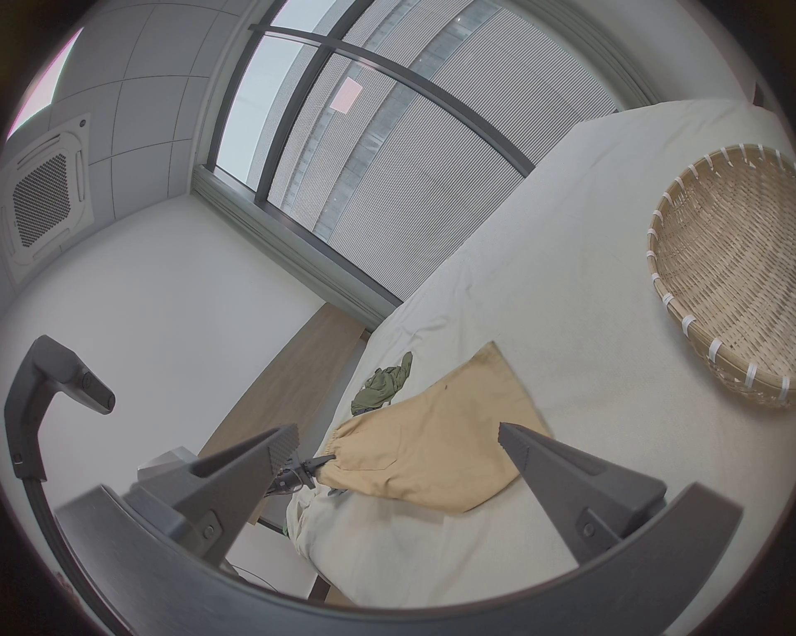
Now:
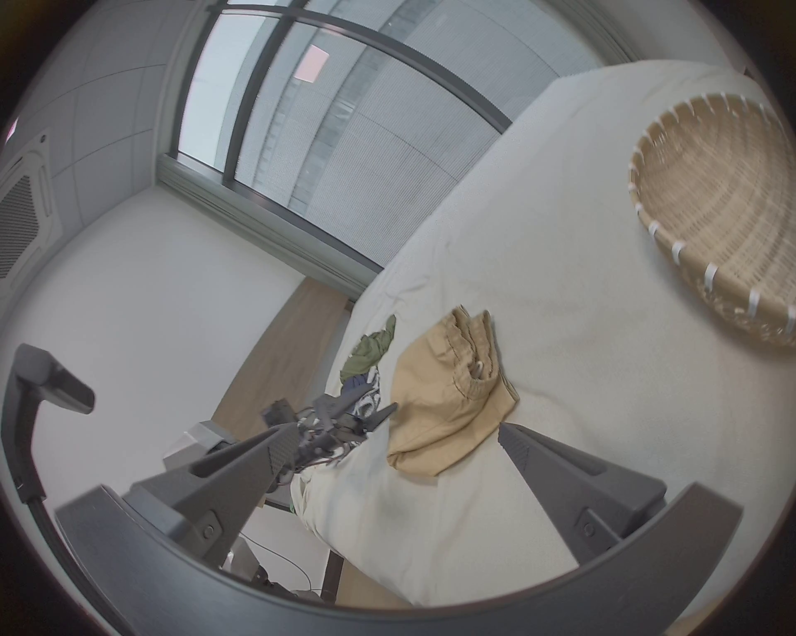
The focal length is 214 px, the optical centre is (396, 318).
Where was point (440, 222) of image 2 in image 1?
[461, 261]
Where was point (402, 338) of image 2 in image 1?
[417, 377]
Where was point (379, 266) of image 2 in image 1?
[398, 299]
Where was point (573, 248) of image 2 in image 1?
[591, 303]
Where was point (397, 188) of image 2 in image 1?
[421, 224]
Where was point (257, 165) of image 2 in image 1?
[288, 187]
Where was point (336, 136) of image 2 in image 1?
[366, 170]
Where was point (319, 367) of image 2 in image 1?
[329, 393]
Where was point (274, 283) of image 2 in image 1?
[293, 305]
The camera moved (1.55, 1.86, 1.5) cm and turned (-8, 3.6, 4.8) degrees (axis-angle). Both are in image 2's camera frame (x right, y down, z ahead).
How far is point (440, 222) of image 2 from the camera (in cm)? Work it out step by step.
Match in image 1: (461, 261)
Lens distortion: small
Corrected for the turn = (461, 261) rotated by (8, -3.6, -4.8) degrees = (443, 224)
Disparity in x = 443 − 440 = 3 px, too small to triangulate
Depth ≈ 89.8 cm
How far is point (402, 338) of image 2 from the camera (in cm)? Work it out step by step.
Match in image 1: (417, 377)
Lens distortion: small
Corrected for the turn = (417, 377) rotated by (8, -3.6, -4.8) degrees = (407, 344)
Disparity in y = 344 − 338 = 6 px, too small to triangulate
Depth ≈ 61.0 cm
